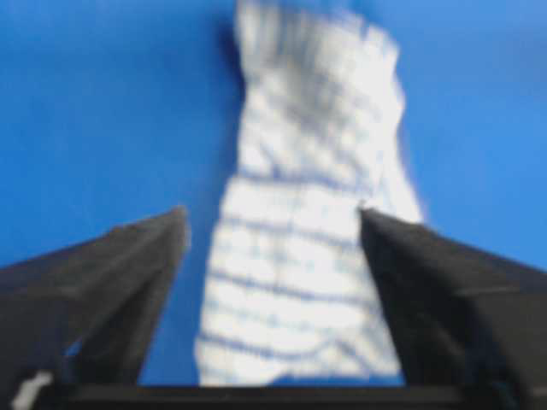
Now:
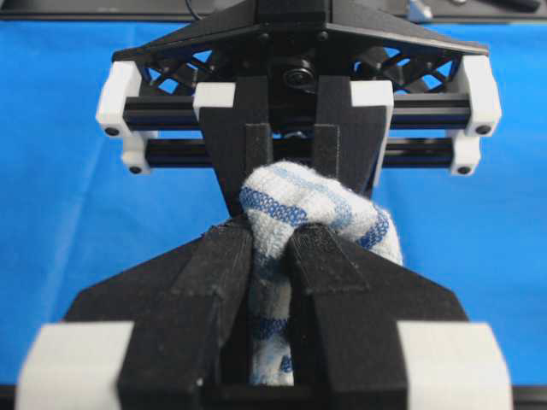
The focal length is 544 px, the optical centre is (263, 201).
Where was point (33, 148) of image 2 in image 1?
out of view
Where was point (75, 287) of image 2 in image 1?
moved
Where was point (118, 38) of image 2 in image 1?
out of view
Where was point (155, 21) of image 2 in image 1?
out of view
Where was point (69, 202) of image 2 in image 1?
out of view
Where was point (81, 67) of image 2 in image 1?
out of view
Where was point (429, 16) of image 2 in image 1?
out of view
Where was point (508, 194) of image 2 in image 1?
out of view
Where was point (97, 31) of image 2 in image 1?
out of view
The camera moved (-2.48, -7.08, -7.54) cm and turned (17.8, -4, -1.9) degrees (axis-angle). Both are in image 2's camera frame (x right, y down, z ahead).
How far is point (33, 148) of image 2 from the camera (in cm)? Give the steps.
Match in image 1: out of view, so can't triangulate
Depth ≈ 53.3 cm
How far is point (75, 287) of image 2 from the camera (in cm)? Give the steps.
Match in image 1: it moved, so can't triangulate
Depth ≈ 10.6 cm
